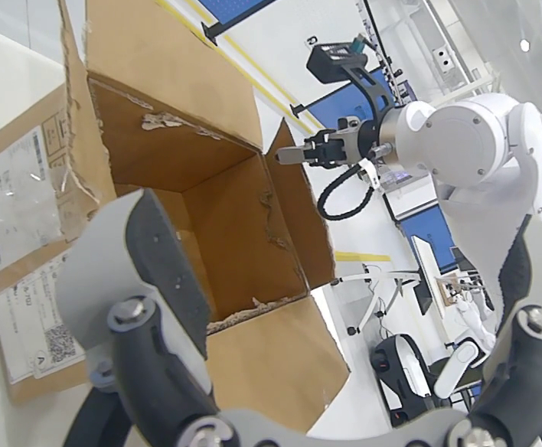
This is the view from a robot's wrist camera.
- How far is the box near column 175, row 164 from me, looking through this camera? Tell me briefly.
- 0.51m from the camera.
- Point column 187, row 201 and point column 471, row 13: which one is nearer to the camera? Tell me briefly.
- Going with point column 187, row 201.
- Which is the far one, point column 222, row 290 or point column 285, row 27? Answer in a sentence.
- Point column 285, row 27 is more distant.
